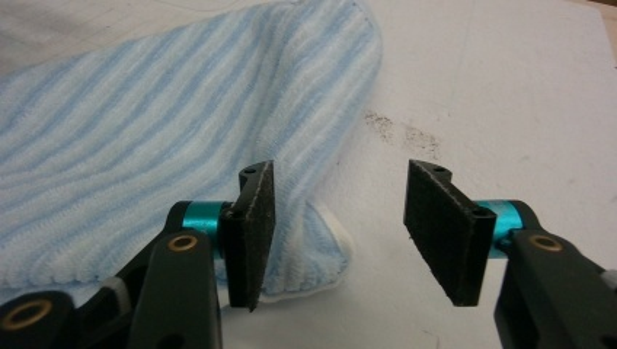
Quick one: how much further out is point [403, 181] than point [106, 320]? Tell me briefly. Depth difference is 4.6 inches.
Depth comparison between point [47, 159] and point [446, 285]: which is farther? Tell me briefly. I'd go with point [47, 159].
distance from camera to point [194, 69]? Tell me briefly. About 8.1 inches.
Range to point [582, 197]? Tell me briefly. About 6.9 inches from the camera.
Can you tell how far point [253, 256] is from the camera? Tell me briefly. 2.9 inches.
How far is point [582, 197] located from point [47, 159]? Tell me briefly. About 11.6 inches, straight-line.
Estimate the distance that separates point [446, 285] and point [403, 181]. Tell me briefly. 3.9 inches or so.
